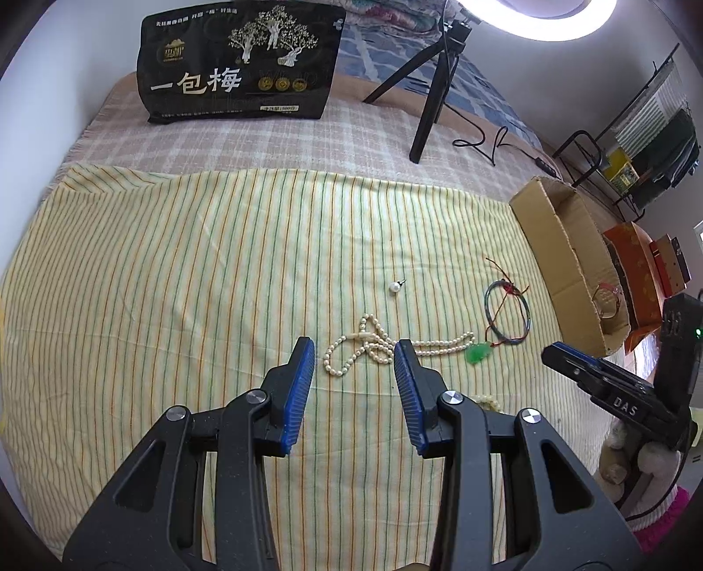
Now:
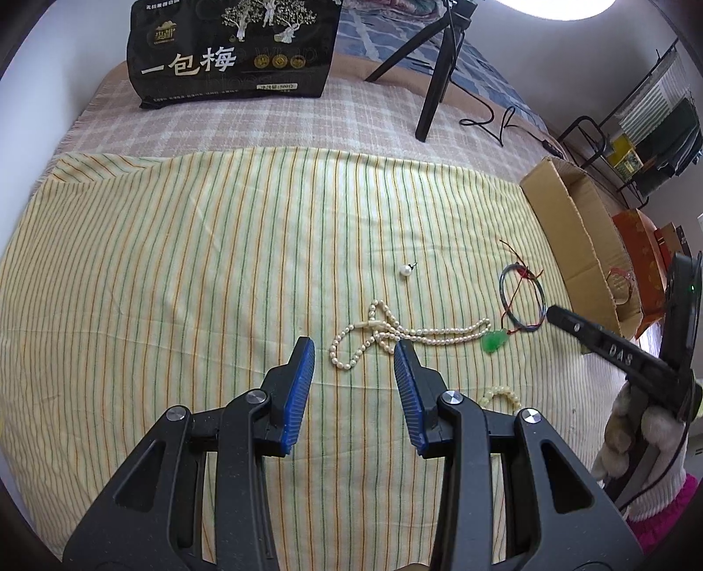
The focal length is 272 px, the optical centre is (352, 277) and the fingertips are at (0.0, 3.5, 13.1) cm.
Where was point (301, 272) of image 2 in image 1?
[299, 287]
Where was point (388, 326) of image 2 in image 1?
[377, 338]
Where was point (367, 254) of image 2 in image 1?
[360, 272]
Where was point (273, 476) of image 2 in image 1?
[271, 473]
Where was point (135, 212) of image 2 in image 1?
[145, 226]
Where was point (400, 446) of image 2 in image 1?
[387, 448]
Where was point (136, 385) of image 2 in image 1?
[145, 386]
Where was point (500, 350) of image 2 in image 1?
[483, 362]
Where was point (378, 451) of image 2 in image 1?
[366, 451]
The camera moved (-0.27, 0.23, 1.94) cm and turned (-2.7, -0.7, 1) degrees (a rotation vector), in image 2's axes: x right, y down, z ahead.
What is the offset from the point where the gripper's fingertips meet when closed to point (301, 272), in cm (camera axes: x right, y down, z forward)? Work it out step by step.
Match in image 1: (299, 287)
Lens distortion: small
Without the rotation = (299, 287) rotated by (2.7, 0.7, -1) degrees = (303, 275)
Parallax in y = 275 − 272 = 3 px, too small to triangulate
Estimated depth ≈ 18.5 cm
Right of the camera = (x − centre x) × depth / focal length = (301 − 352) × 18.5 / 272 = -3.5 cm
Down from the camera = (y − centre y) × depth / focal length = (272 − 277) × 18.5 / 272 = -0.3 cm
Offset = (right, down, depth) − fingertips = (-3.5, -0.3, 18.5) − (0.0, 3.5, 13.1) = (-3.5, -3.8, 5.4) cm
Between the fingers? no
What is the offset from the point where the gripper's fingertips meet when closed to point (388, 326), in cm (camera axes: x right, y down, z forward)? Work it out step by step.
Match in image 1: (377, 338)
Lens distortion: small
Without the rotation = (377, 338) rotated by (2.7, 0.7, -1) degrees = (381, 324)
Parallax in x = 381 − 388 = -7 px, too small to triangulate
Estimated depth ≈ 18.5 cm
Right of the camera = (x − centre x) × depth / focal length = (388 − 352) × 18.5 / 272 = 2.4 cm
Down from the camera = (y − centre y) × depth / focal length = (326 − 277) × 18.5 / 272 = 3.3 cm
Offset = (right, down, depth) − fingertips = (2.4, 3.3, 18.5) − (0.0, 3.5, 13.1) = (2.4, -0.2, 5.4) cm
Between the fingers? no
